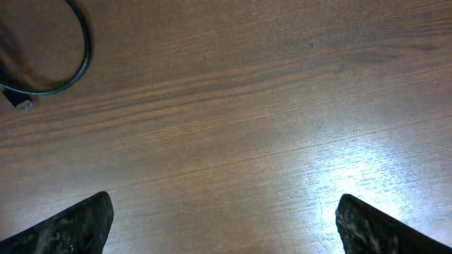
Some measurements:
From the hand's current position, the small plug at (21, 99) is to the left.
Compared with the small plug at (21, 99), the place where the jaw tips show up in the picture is lower.
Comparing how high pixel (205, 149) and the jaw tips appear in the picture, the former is higher.
